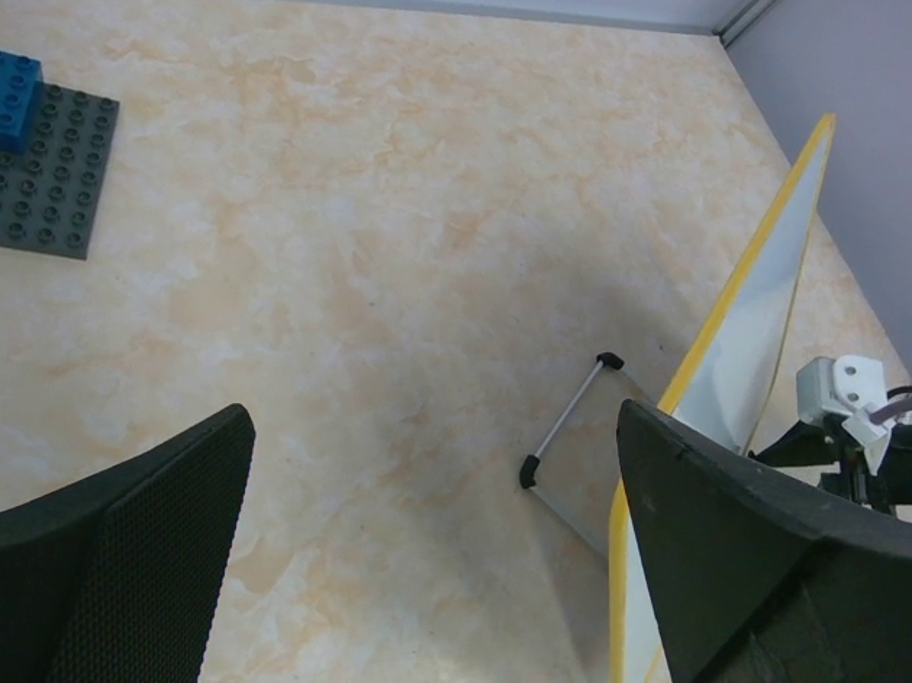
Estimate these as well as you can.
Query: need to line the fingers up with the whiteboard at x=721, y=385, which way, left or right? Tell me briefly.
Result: With respect to the fingers, the whiteboard at x=721, y=385 is located on the right.
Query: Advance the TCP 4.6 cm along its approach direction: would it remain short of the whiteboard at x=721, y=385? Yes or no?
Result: Yes.
